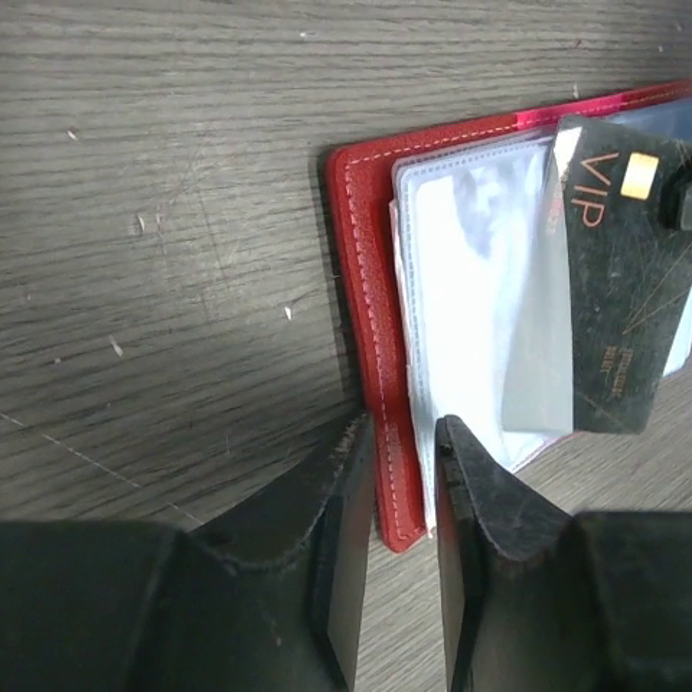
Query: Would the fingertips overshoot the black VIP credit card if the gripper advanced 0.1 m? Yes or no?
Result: yes
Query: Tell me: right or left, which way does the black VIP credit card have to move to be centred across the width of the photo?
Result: left
